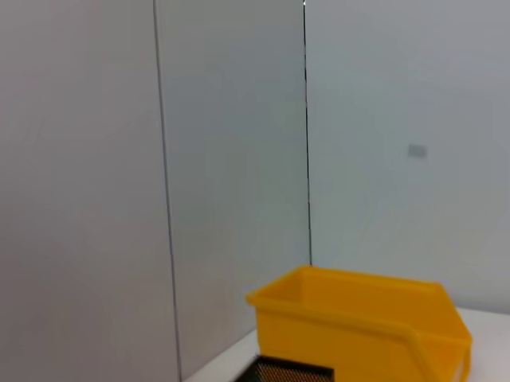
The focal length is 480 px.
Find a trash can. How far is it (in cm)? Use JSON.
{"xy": [359, 325], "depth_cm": 48.5}
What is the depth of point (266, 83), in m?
0.79
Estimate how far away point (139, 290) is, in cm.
55.0
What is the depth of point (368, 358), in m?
0.49
